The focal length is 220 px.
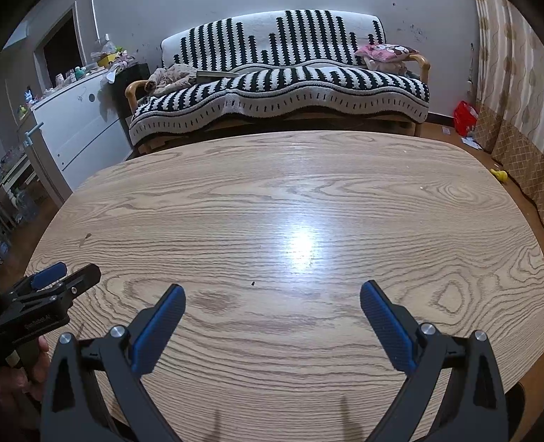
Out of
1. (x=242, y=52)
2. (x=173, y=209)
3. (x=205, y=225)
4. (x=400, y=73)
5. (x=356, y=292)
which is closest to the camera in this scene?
(x=356, y=292)

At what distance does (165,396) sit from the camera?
135 mm

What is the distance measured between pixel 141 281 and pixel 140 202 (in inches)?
6.88

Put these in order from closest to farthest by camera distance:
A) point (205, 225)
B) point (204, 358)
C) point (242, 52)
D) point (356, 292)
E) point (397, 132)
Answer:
point (204, 358) → point (356, 292) → point (205, 225) → point (242, 52) → point (397, 132)

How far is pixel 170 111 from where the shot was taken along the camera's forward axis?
88.7 cm

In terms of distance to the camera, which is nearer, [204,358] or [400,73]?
[204,358]

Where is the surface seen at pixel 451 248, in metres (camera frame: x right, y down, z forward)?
(0.227, 0.033, 0.202)

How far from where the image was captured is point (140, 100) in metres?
0.948

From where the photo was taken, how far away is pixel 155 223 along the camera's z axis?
0.298 meters

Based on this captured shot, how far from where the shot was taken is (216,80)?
963 mm

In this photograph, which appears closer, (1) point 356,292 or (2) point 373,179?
(1) point 356,292

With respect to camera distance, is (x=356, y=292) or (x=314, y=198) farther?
(x=314, y=198)

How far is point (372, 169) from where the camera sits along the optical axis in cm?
32.5

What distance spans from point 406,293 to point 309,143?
31.9 centimetres

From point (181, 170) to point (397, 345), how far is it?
427 mm

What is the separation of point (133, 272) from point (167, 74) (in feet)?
4.680

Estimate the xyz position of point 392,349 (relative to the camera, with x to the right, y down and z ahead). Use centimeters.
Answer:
(5.0, 5.3, 6.7)

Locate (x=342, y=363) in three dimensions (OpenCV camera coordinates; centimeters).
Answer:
(6.0, 12.1, 14.8)

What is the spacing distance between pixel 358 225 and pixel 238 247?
14.6 centimetres

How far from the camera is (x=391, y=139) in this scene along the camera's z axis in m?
0.395

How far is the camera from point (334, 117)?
0.904m

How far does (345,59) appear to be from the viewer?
1.056 meters

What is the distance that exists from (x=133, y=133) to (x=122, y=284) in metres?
1.087
